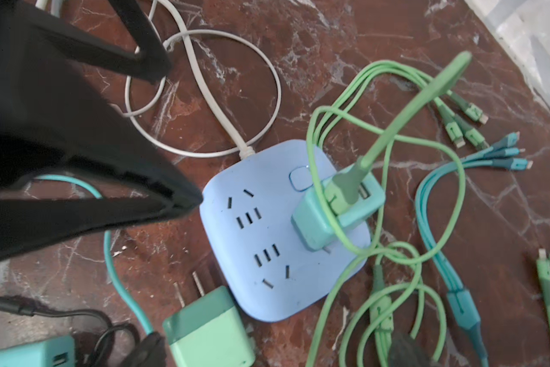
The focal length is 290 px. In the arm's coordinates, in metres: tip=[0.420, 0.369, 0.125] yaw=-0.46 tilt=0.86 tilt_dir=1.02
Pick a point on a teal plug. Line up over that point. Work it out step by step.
Teal plug: pixel (311, 224)
Spot straight below the gripper: (252, 324)
Offset right in the image ≈ 0.026 m
Offset up in the image ≈ 0.049 m
Image right, in the arm's axes = (cos(yaw), sin(yaw)) = (cos(-0.46), sin(-0.46)) = (0.896, -0.444)
Image up, in the arm's axes = (-sin(yaw), cos(yaw)) = (0.444, 0.896)
Move = offset right · image right + offset up · image up = 0.026 · (0.896, -0.444) + 0.049 · (0.444, 0.896) = (0.045, 0.032) m
New position = tip + move = (0.420, 0.369) + (0.045, 0.032) = (0.465, 0.401) m
Distance to move = √(0.045² + 0.032²) = 0.055 m
Lined up to begin with (within 0.02 m)? 0.055 ≥ 0.02, so no
